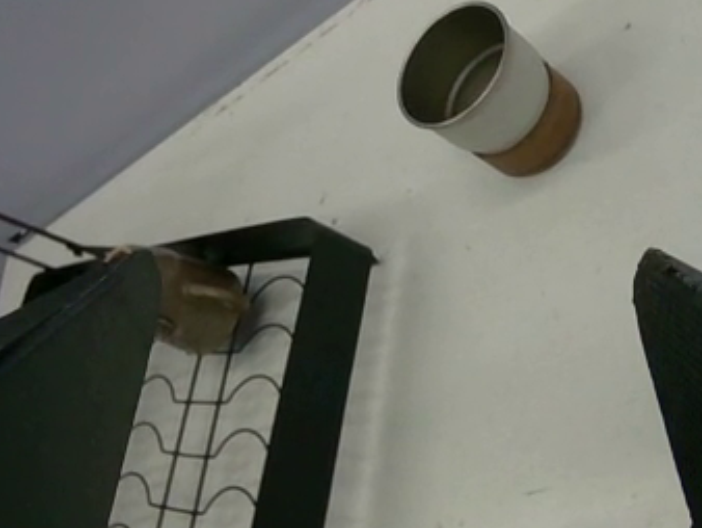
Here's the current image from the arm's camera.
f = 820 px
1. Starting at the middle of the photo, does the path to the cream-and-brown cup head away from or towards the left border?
Away from.
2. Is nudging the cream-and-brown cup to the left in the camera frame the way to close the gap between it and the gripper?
Yes.
